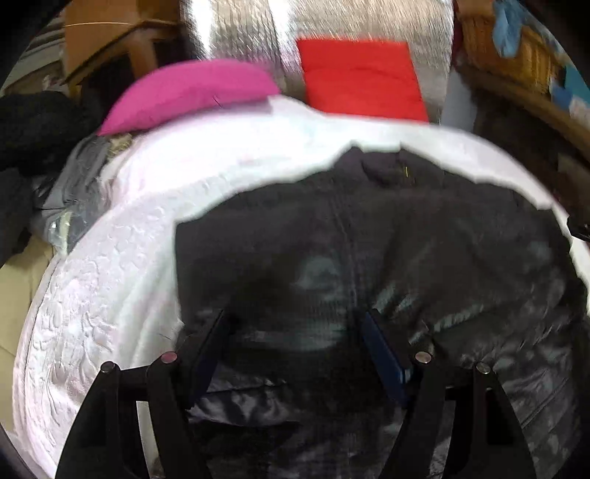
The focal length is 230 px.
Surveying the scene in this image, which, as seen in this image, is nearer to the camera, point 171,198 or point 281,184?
point 281,184

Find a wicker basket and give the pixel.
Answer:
(531, 60)

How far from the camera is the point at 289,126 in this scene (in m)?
0.385

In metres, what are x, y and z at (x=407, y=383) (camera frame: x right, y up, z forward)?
(0.039, -0.045, 0.062)

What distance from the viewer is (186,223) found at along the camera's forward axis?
208 millimetres

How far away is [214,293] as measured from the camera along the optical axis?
0.156 meters

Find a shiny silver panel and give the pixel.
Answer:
(240, 29)

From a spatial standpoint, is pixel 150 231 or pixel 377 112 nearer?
pixel 150 231

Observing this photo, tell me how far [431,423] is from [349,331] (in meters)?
0.087

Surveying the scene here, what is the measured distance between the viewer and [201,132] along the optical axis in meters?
0.364

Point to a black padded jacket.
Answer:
[405, 240]

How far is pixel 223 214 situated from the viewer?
0.211 metres

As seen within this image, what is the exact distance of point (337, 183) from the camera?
258 mm

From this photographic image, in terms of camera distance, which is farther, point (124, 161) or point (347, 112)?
point (347, 112)

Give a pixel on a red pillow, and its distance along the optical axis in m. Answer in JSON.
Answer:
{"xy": [361, 81], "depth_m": 0.507}

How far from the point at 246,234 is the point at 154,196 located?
0.284m

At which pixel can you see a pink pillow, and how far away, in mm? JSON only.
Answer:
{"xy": [192, 92], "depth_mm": 308}

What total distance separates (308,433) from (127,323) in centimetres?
18.8

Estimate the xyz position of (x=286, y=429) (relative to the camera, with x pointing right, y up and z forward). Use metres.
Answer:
(-0.004, -0.103, 0.103)

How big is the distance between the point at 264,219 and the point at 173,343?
0.135 m

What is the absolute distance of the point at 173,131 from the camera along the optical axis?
1.196 feet

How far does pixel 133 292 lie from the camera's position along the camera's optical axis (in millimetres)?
196

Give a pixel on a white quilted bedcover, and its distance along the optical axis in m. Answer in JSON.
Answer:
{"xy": [110, 276], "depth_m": 0.224}
